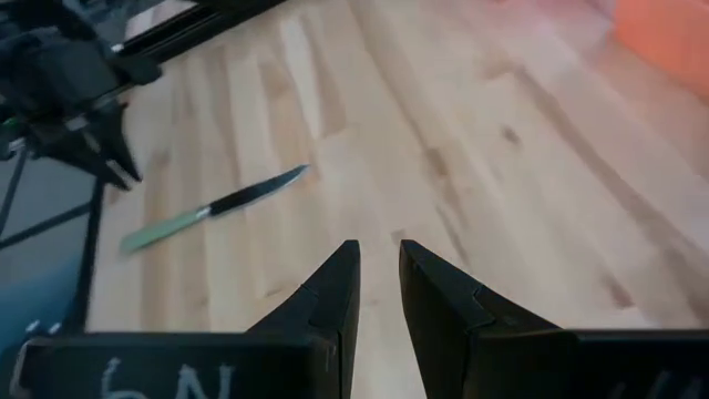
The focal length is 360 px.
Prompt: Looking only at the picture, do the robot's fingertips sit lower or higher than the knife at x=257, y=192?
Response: lower

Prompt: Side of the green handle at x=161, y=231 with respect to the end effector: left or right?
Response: left

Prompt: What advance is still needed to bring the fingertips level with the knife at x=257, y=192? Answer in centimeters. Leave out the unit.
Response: 25.3

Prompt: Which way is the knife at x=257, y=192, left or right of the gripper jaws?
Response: left

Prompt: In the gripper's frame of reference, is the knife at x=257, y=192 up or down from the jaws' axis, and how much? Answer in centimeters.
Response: down by 6.9

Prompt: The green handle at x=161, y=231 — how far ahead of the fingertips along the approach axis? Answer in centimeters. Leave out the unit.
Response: 25.2

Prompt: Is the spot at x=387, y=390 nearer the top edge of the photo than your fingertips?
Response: no

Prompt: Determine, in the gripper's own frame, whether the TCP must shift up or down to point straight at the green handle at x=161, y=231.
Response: down

